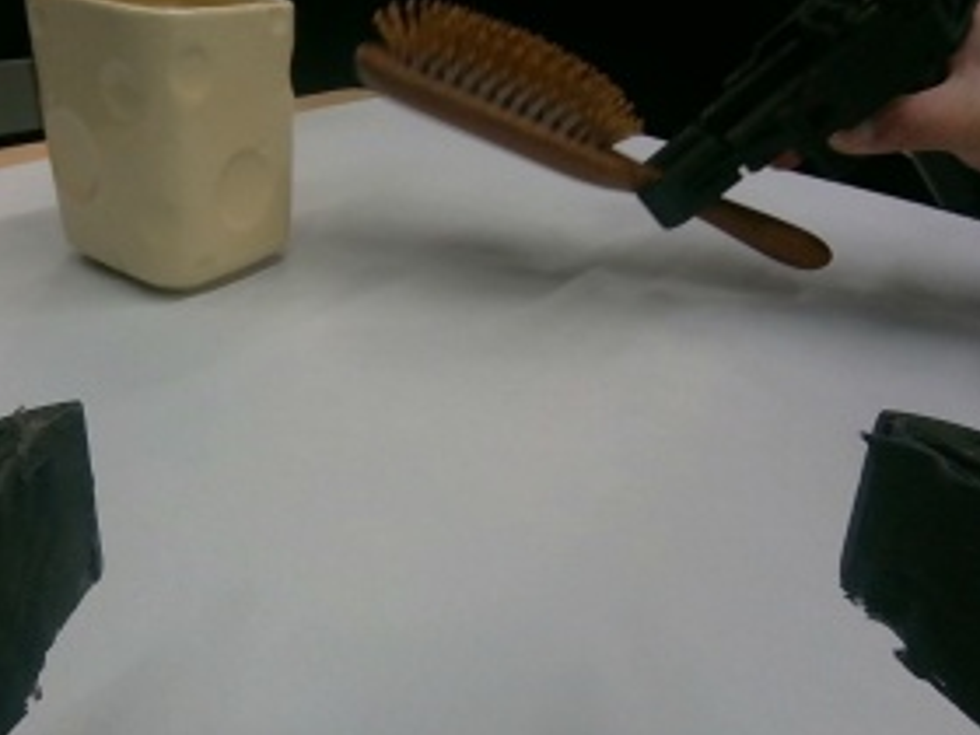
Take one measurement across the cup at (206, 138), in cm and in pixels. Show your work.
Actual span: about 9.9 cm
Edges: (47, 138), (292, 138)
Apparent span = 292 - 47 = 245 px
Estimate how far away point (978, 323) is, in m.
0.380
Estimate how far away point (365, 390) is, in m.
0.279
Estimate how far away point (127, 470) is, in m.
0.230
